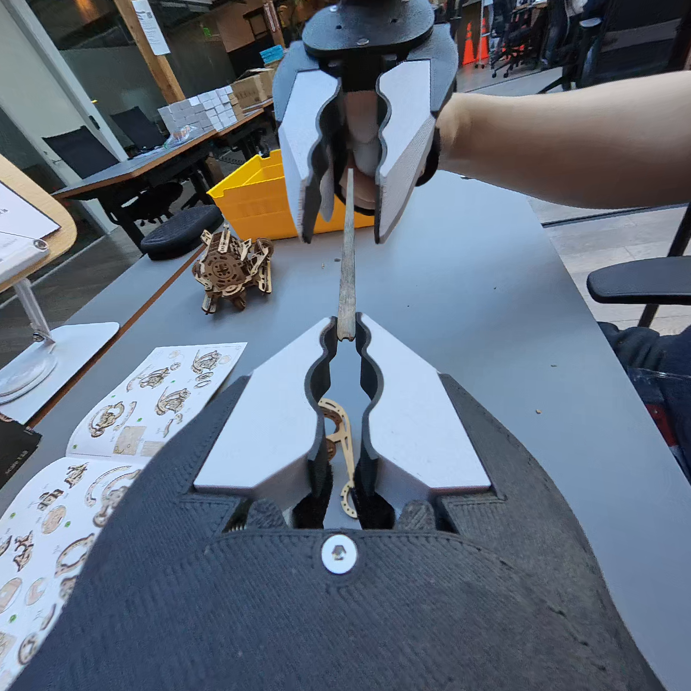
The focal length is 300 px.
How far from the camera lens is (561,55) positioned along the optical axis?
2794 mm

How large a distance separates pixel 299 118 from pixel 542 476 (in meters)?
0.177

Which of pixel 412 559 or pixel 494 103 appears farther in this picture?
pixel 494 103

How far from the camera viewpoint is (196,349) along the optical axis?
37.5 cm

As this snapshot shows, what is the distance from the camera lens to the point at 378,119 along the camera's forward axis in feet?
0.529

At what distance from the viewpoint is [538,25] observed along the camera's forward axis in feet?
13.442

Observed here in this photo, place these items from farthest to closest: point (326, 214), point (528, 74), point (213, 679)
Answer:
point (528, 74) → point (326, 214) → point (213, 679)

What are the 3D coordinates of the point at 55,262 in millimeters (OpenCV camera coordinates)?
(-3559, -1008, 3720)

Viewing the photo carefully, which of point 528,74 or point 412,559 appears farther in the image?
point 528,74

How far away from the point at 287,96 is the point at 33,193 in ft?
1.419

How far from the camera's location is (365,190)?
21.8 centimetres

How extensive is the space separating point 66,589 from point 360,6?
0.414 metres

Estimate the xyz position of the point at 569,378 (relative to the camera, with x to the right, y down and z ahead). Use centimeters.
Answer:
(17.2, 2.6, 23.0)

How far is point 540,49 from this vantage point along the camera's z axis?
14.005ft

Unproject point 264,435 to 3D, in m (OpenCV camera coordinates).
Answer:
(-0.020, 0.023, 0.076)

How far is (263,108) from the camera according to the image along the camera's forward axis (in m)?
3.396

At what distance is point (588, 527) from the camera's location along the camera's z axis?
16.6 centimetres

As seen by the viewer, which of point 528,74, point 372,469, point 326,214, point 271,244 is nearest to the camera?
point 372,469

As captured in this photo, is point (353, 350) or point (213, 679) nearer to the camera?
point (213, 679)

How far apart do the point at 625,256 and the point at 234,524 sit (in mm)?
1872

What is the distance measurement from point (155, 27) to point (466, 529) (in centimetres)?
537.3

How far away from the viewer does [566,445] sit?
0.198m

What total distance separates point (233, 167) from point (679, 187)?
18.243ft
